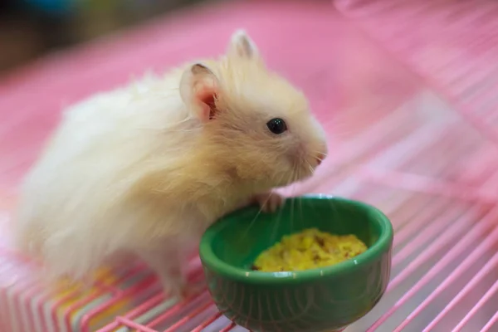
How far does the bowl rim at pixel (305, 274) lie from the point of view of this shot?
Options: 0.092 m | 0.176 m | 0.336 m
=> 0.336 m
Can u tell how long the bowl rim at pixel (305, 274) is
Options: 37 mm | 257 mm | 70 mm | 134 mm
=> 70 mm
